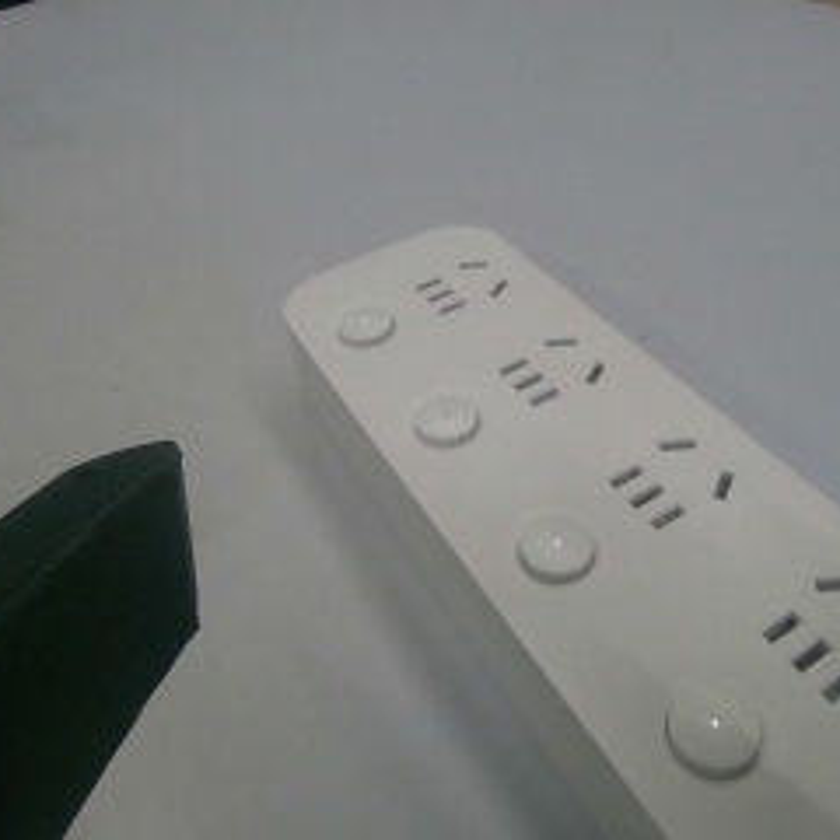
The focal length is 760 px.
The straight-line distance between the round white button at 558,547 and the power strip at 677,603 is 0.023 m.
The estimated width of the round white button at 558,547 is 0.014 m.
The distance from the camera to the power strip is 0.134 m.
In camera coordinates, the round white button at 558,547 has a depth of 0.143 m.
